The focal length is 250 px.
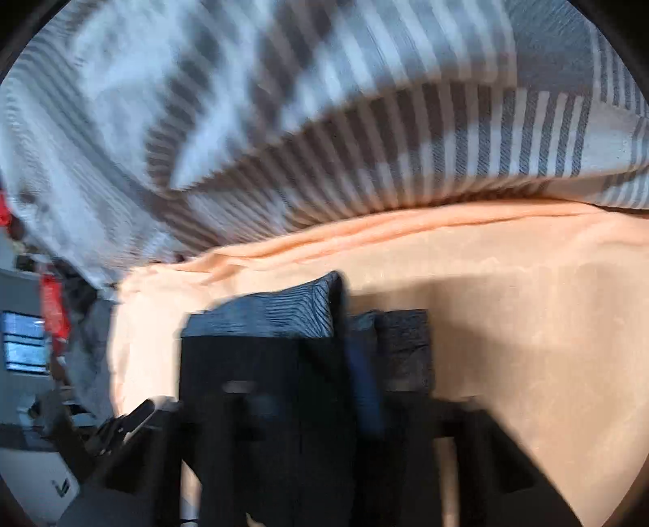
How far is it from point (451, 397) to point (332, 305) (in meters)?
0.117

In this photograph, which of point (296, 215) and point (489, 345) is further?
point (296, 215)

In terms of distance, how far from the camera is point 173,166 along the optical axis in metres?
0.162

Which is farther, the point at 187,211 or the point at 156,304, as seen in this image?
the point at 156,304

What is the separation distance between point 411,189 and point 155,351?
41.6cm

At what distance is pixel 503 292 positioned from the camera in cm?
14.1

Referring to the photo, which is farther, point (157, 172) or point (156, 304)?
point (156, 304)

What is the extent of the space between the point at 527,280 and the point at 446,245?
0.231 feet

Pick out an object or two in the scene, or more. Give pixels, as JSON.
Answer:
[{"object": "screen", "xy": [24, 345]}]

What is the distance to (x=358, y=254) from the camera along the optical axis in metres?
0.202

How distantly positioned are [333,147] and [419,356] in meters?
0.135

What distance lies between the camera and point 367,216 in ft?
0.640

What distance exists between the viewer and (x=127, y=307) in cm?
42.4

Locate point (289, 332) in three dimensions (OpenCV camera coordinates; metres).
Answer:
(-0.015, 0.029, 0.131)

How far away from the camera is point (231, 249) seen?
0.896 ft

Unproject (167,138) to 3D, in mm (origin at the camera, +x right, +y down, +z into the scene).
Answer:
(-107, -99, 134)

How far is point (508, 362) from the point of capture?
0.129m

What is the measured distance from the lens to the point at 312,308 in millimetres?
124
